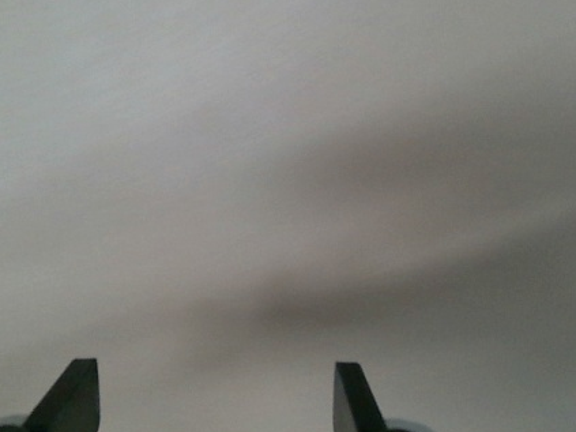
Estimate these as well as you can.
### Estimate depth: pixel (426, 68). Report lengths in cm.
It's 20.9 cm away.

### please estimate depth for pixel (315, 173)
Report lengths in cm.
22.1 cm, roughly.

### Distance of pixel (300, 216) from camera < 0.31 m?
Yes

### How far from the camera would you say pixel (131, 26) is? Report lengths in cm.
Around 21.2 cm.

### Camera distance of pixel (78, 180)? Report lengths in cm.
Estimated at 22.9 cm.

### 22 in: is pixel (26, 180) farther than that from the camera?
No

